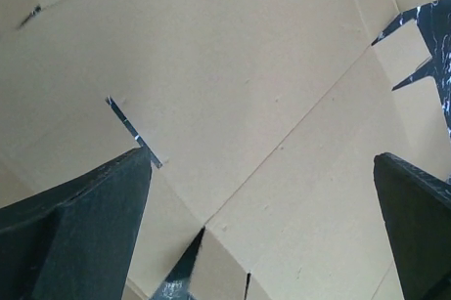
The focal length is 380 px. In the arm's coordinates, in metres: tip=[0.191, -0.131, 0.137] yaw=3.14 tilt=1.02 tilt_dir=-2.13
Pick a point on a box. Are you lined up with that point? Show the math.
Box: at (219, 1)
Spot straight below the gripper: (135, 127)
Error right in the picture ≈ 0.065 m
Error up in the picture ≈ 0.090 m
Picture right, in the arm's axes = (cos(yaw), sin(yaw)) = (cos(3.14), sin(3.14)) = (-1.000, 0.002)
Picture up, in the arm's axes = (-sin(yaw), cos(yaw)) = (-0.002, -1.000)
Move = error right * picture right + error up * picture up = 0.065 * (-1.000, 0.002) + 0.090 * (-0.002, -1.000) = (-0.065, -0.090) m
Goal = tip + move = (0.191, -0.131) + (-0.065, -0.090) = (0.126, -0.221) m
Length of the move = sqrt((-0.065)^2 + (-0.090)^2) = 0.111 m
Lined up (within 0.02 m)? 0.111 >= 0.02, so no
